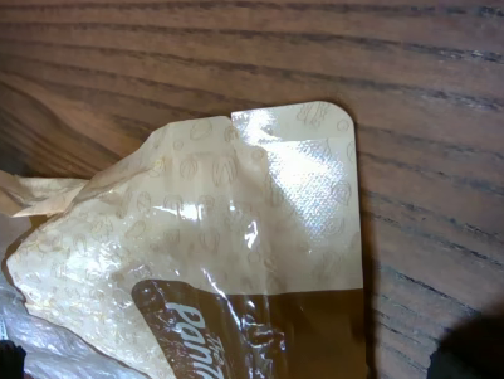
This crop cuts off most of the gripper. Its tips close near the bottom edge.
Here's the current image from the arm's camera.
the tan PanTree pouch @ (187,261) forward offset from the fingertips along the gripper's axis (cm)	2.3
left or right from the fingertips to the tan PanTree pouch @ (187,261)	left
